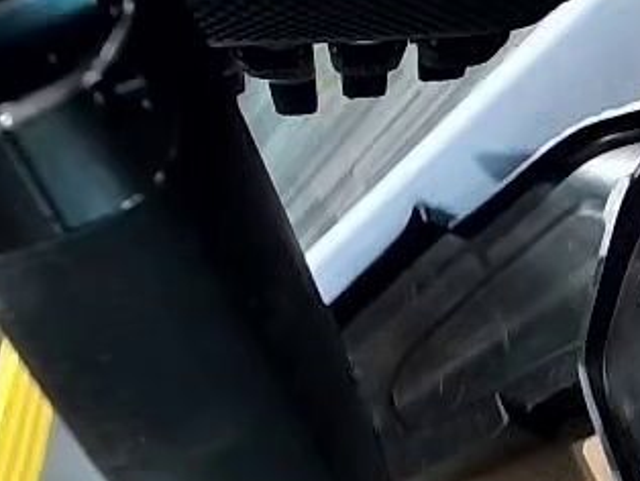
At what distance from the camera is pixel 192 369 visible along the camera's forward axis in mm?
62

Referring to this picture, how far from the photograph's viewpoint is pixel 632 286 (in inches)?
9.14

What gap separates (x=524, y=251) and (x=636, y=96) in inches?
3.56

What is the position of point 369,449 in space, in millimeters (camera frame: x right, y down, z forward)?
(7, 28, 81)

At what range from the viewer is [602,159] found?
0.288 meters

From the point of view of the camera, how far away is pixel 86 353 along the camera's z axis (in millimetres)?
60

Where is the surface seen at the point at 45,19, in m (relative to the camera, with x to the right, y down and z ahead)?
(-0.023, -0.018, 0.051)

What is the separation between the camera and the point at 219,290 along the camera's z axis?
6.0cm

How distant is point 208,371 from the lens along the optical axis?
0.207 feet

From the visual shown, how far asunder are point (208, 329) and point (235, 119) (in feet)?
0.070

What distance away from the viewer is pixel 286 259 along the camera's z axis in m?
0.067

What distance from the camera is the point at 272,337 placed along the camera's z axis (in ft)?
0.213

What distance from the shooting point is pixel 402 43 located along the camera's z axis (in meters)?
0.104

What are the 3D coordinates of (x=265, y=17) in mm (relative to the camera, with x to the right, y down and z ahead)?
(-6, -24, 67)
